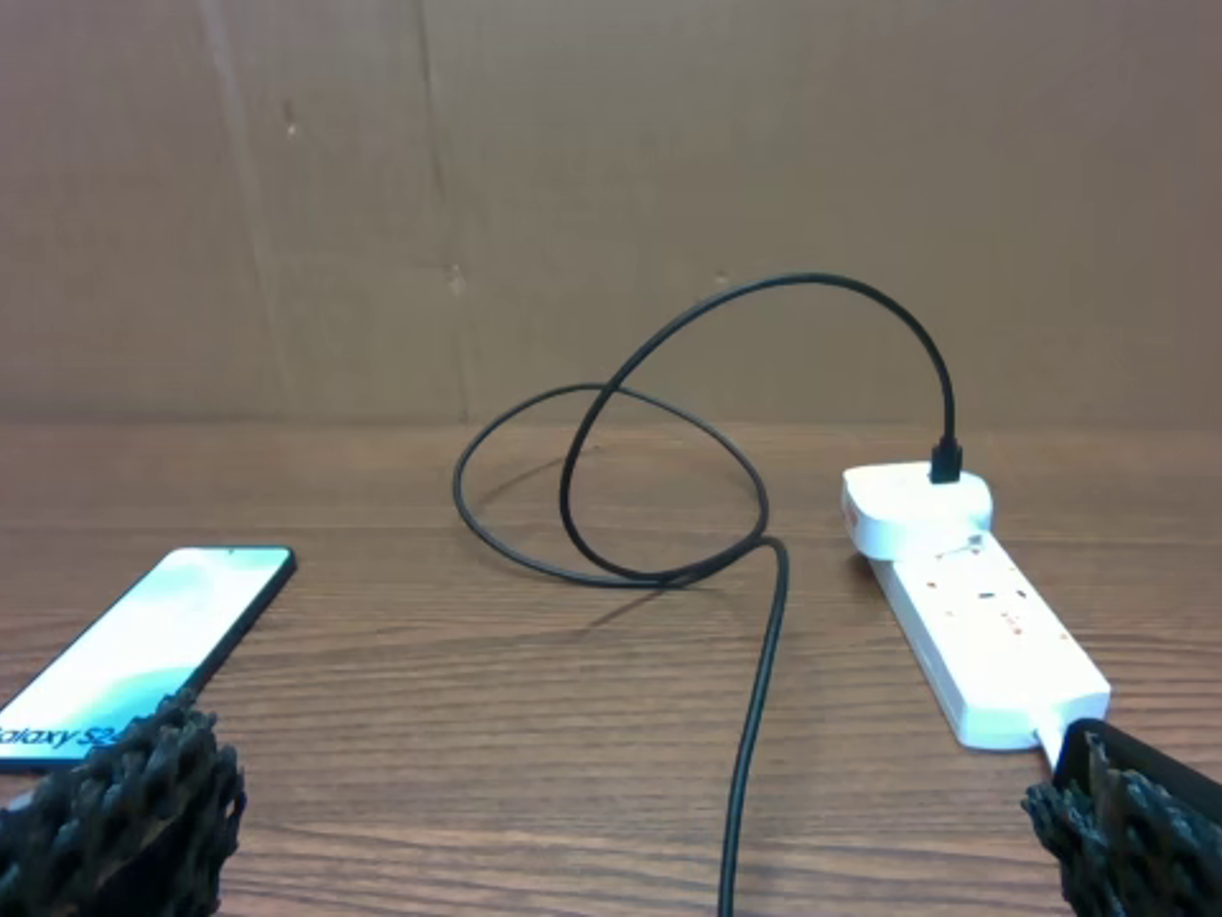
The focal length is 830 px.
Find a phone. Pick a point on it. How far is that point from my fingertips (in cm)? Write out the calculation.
Where the fingertips would meet: at (653, 758), depth ≈ 9.5 cm
Phone: at (156, 645), depth ≈ 38.9 cm
Forward = object depth - fingertip depth = 38.9 - 9.5 = 29.4 cm
Right of the fingertips ≈ -23.6 cm
Down from the fingertips ≈ 5.6 cm
Distance = √(forward² + right² + down²) = √(29.4² + (-23.6)² + 5.6²) = 38.1 cm
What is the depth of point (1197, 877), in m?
0.07
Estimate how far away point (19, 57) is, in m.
0.55
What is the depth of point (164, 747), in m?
0.08
